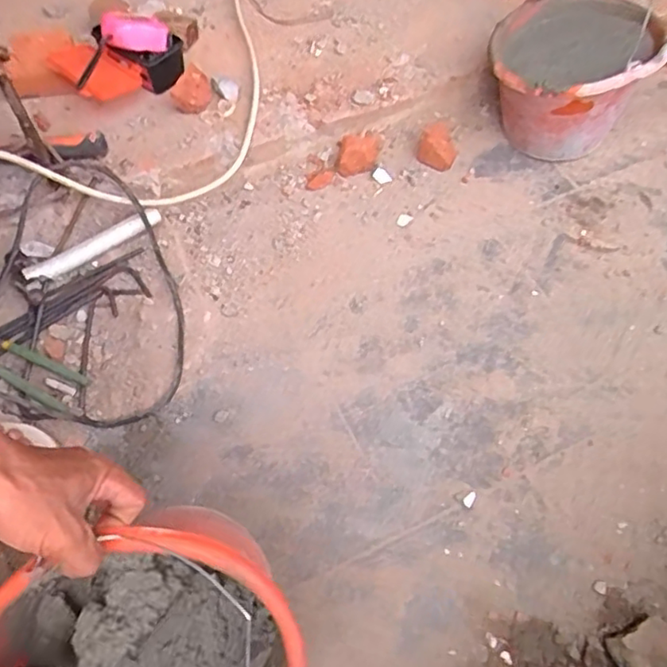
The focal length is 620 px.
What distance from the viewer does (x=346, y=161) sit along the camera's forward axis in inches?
37.91

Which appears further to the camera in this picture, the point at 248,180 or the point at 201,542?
the point at 248,180

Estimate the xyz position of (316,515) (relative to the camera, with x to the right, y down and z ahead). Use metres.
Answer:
(-0.020, 0.208, 0.716)

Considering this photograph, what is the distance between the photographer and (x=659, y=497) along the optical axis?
0.726 m

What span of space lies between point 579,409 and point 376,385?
25.0 cm

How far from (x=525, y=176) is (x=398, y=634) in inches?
27.60

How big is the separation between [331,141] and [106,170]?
35.2cm

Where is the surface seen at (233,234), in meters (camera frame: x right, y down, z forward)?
(-0.153, -0.151, 0.940)

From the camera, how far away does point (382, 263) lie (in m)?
0.910

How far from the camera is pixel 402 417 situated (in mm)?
776

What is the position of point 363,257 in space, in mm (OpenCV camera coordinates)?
(44, -112, 919)

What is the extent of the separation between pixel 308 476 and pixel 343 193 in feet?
1.516

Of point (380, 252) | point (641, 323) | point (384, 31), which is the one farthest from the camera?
point (384, 31)

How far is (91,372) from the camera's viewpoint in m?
0.807

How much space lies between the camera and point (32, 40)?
3.351 feet

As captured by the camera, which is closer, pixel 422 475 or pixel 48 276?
pixel 422 475

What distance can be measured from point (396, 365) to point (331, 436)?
13.2cm

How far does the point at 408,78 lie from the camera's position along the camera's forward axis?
103.8 cm

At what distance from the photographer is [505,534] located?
70.7 cm

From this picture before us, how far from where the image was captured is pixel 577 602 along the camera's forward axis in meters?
0.665

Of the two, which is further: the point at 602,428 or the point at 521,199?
the point at 521,199

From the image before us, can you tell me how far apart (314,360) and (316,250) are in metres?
0.186

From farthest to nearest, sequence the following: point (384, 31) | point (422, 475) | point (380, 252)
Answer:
1. point (384, 31)
2. point (380, 252)
3. point (422, 475)
